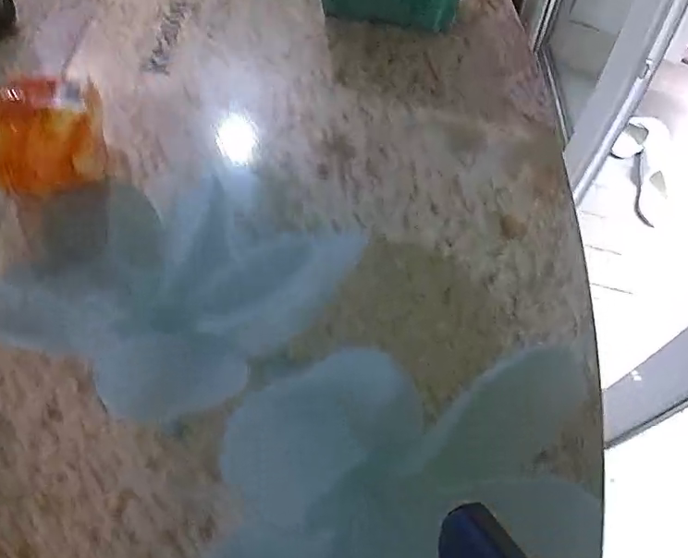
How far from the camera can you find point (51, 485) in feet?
0.698

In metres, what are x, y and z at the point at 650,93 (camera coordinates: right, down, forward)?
(0.982, -0.584, 1.521)

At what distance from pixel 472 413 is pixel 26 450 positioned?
0.204 meters

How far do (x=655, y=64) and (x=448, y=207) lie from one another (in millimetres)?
764

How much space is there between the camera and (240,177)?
0.987 feet

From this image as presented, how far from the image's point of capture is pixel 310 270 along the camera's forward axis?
10.87 inches

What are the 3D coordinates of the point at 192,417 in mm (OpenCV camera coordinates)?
(-65, 60, 236)

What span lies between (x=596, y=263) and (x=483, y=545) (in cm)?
126.8

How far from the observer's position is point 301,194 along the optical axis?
11.73 inches

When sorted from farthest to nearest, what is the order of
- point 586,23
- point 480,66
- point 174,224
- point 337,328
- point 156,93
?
point 586,23 → point 480,66 → point 156,93 → point 174,224 → point 337,328

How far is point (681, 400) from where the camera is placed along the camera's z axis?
0.615 meters

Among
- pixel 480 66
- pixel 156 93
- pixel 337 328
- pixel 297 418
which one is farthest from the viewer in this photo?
pixel 480 66

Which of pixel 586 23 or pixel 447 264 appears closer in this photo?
pixel 447 264

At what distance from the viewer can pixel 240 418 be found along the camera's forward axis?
237 mm

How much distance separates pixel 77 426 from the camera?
227mm

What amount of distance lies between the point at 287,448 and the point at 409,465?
54 mm

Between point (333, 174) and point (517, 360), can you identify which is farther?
point (333, 174)

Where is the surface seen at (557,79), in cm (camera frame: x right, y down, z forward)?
(64.3, -57.9, 150.9)

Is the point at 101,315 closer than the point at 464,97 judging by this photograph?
Yes

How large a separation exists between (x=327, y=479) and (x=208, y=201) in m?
0.154

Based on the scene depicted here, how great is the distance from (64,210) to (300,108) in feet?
0.490

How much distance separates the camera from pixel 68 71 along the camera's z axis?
341 mm

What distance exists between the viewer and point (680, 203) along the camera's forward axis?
1357 millimetres
